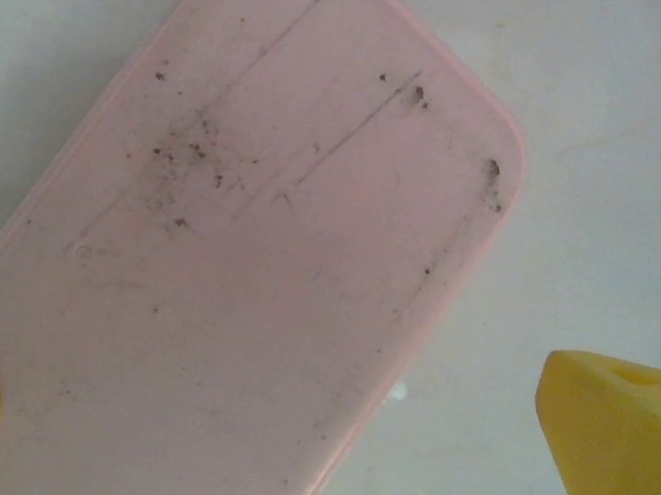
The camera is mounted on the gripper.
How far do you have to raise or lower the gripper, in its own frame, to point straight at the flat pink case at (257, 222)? 2.2cm up
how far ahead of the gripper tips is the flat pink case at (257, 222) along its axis 1.7cm
